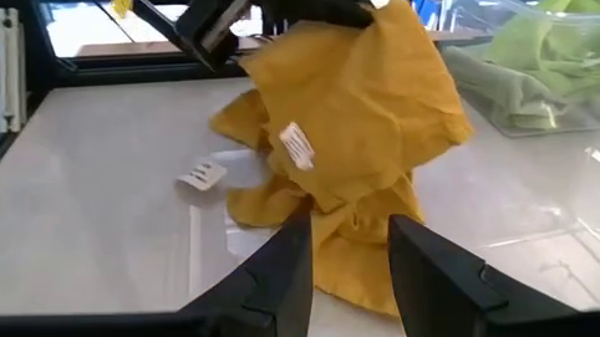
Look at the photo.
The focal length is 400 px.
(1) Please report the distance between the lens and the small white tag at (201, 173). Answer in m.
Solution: 0.42 m
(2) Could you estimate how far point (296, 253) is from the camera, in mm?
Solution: 80 mm
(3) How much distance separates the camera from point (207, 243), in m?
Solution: 0.34 m
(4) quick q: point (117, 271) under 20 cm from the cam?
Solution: nope
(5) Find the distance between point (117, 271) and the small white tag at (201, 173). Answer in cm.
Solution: 13 cm
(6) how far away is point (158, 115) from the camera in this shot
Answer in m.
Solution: 0.52 m
